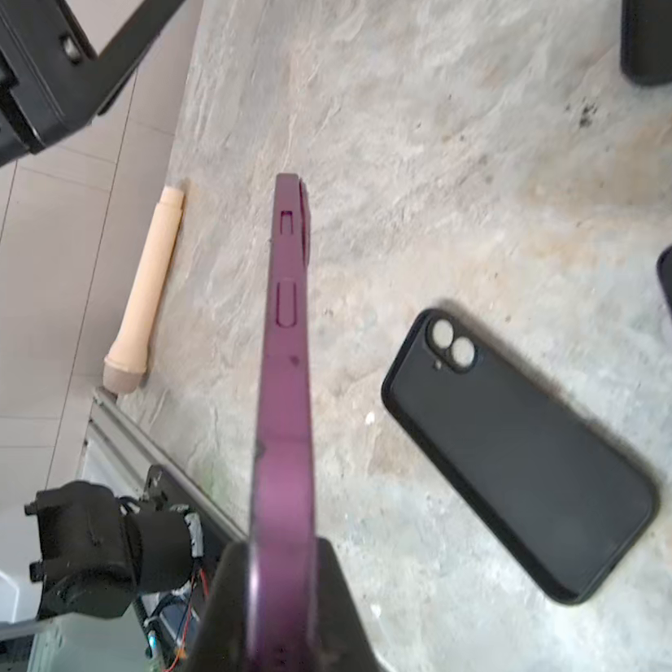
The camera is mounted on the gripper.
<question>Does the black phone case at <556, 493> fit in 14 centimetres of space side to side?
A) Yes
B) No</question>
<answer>A</answer>
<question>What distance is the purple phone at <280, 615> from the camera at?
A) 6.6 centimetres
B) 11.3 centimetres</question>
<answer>A</answer>
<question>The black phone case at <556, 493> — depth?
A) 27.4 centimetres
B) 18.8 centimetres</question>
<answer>A</answer>
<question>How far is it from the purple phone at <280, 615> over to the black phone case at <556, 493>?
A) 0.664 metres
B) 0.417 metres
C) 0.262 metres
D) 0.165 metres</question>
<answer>C</answer>
